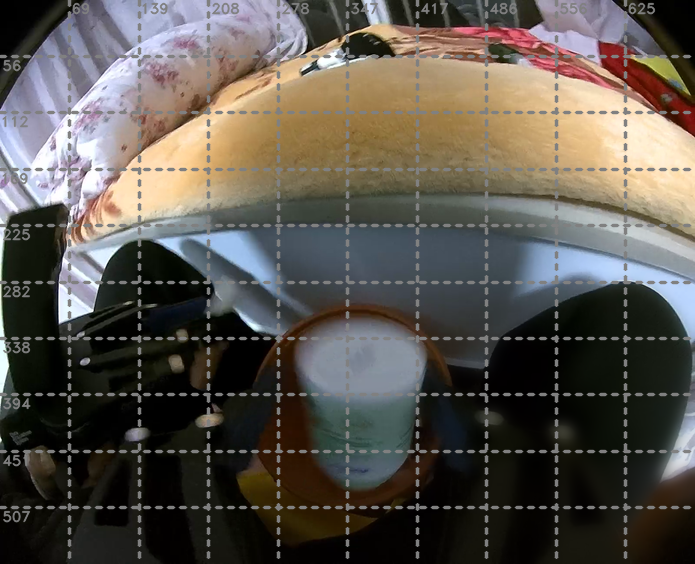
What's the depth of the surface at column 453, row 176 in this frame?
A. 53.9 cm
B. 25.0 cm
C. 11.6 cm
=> C.
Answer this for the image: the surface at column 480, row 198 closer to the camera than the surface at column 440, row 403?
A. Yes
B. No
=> B.
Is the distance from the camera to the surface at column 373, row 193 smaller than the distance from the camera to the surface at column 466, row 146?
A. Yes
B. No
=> B.
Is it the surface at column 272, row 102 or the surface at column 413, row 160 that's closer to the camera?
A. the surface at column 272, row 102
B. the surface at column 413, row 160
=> B.
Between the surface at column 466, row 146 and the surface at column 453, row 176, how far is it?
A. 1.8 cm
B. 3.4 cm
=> A.
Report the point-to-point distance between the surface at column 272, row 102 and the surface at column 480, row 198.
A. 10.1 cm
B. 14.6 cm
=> B.
